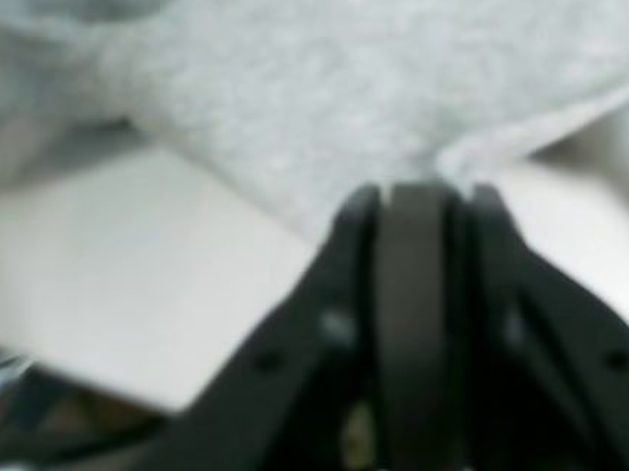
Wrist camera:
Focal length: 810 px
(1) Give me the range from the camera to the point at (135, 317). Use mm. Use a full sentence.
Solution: From where the picture was taken, the point at (135, 317) is about 334 millimeters away.
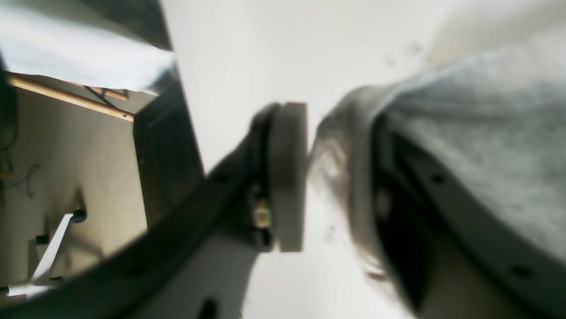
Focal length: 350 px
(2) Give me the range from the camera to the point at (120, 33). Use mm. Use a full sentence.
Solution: From where the picture was taken, the point at (120, 33) is about 687 millimeters away.
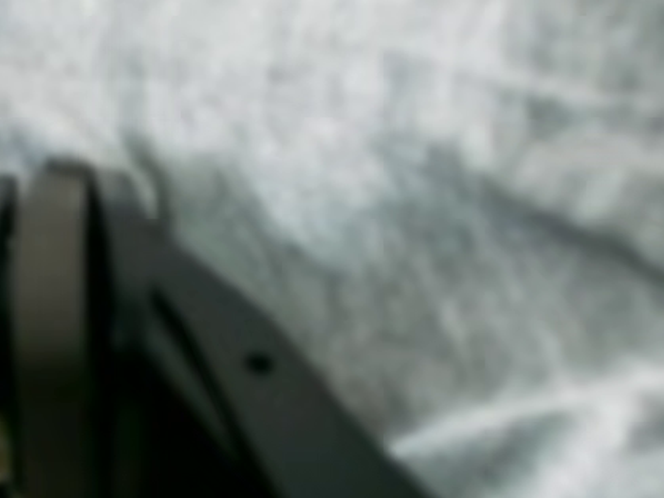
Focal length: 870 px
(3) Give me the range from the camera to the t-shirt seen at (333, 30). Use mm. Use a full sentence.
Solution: From where the picture was taken, the t-shirt seen at (333, 30) is about 115 millimeters away.
